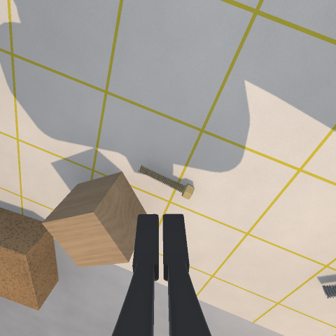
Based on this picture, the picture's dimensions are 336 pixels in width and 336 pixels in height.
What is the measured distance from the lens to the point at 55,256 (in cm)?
21.6

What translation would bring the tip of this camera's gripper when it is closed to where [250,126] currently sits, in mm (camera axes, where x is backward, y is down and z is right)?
(5, -47, 44)

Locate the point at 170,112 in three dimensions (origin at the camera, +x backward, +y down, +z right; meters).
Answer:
(-0.120, -0.028, 0.001)

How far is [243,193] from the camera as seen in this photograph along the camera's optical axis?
0.136 meters

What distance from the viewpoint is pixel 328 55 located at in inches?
3.69

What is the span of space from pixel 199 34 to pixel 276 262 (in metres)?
0.145

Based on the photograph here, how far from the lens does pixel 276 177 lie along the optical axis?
0.126m

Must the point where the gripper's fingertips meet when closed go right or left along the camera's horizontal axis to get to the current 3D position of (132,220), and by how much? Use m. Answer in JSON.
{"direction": "left", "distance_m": 0.018}

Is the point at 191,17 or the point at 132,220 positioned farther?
the point at 132,220

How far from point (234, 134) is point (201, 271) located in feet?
0.375

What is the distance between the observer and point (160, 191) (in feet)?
0.489

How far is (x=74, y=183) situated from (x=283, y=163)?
13.0cm

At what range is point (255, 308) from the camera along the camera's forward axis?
19.1 cm

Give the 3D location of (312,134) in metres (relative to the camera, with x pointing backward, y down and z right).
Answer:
(-0.111, -0.015, 0.067)

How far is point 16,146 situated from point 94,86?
0.077 meters

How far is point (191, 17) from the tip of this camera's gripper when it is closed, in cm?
9.2

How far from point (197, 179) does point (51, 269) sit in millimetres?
170

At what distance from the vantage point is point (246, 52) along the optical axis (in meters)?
0.099

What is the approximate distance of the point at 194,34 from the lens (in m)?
0.100

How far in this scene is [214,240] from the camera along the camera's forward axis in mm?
161

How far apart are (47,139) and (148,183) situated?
0.227 feet

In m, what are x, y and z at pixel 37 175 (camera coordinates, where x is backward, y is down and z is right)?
(-0.166, 0.005, -0.092)
